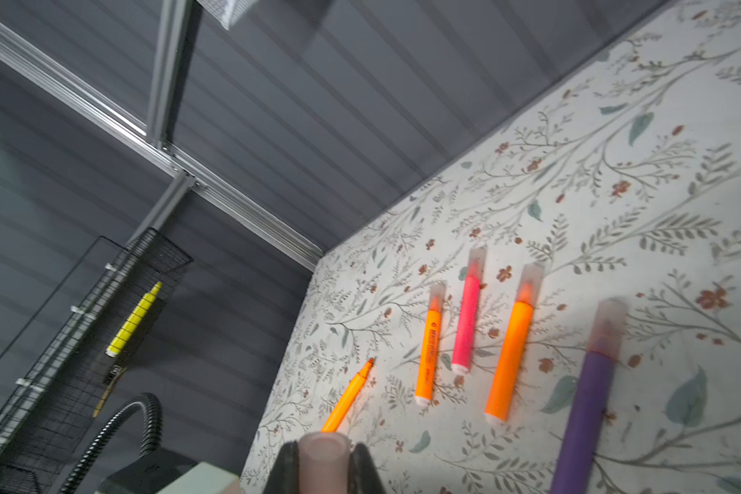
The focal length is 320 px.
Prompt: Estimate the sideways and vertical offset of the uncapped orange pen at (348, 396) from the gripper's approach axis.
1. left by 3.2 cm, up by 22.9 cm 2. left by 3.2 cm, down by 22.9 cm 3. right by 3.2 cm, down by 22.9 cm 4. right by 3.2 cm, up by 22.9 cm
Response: 3

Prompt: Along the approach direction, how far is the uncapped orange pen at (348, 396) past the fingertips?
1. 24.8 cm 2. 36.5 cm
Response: 1

